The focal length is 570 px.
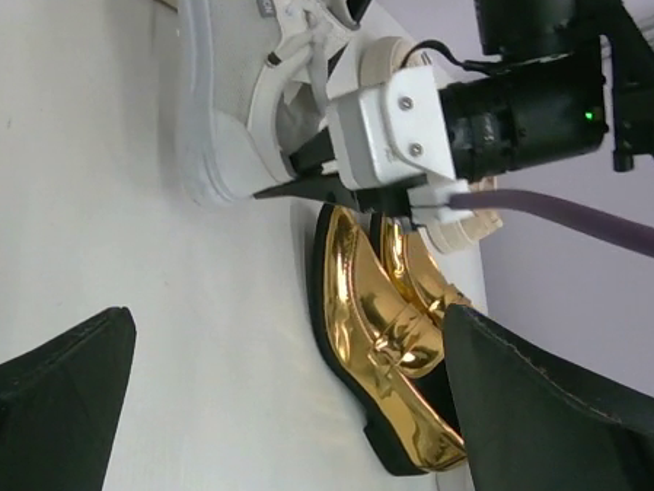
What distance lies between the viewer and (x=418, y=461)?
1.844 ft

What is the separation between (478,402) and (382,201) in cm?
14.6

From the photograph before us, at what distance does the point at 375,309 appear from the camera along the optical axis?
0.547 metres

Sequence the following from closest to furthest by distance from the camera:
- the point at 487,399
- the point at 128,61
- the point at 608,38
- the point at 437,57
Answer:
the point at 487,399 < the point at 608,38 < the point at 128,61 < the point at 437,57

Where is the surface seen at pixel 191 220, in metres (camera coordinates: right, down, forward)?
(-0.108, -0.020, 0.446)

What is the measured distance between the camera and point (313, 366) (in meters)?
0.529

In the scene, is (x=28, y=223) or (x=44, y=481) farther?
(x=28, y=223)

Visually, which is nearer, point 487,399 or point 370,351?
point 487,399

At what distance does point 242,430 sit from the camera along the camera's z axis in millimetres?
440

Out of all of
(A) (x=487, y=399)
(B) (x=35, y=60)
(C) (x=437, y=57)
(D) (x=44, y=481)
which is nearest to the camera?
(D) (x=44, y=481)

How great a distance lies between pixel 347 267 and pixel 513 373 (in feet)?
1.424

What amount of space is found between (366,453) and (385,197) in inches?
15.08

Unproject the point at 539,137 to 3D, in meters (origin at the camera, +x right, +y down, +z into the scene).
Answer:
(0.113, -0.057, 0.312)

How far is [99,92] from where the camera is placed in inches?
15.83

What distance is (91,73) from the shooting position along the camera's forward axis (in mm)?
400

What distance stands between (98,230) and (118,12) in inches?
7.22

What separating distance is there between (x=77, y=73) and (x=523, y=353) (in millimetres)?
381

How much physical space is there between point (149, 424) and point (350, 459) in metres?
0.234

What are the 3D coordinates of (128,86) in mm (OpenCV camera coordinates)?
(-152, -122, 425)

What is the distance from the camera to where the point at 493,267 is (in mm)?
979

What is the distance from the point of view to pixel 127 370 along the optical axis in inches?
5.63

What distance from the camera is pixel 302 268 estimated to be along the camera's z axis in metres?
0.549

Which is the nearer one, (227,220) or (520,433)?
(520,433)
